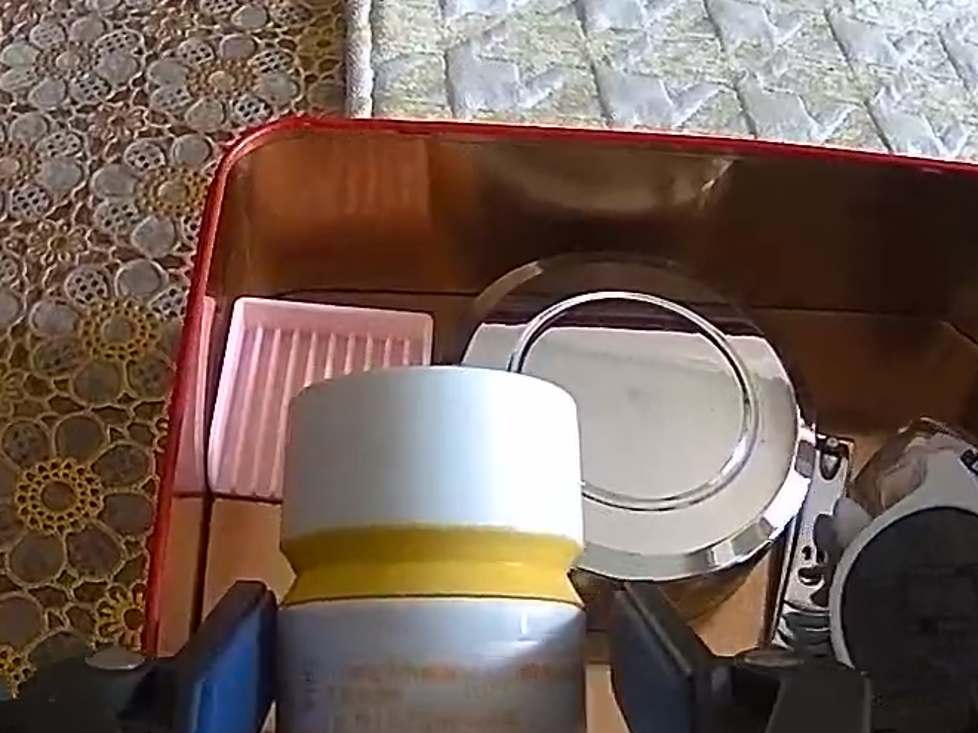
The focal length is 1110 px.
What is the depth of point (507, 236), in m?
0.23
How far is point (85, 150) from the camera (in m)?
0.29
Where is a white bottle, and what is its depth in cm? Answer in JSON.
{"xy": [428, 627], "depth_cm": 12.4}
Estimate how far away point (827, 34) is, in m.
0.34
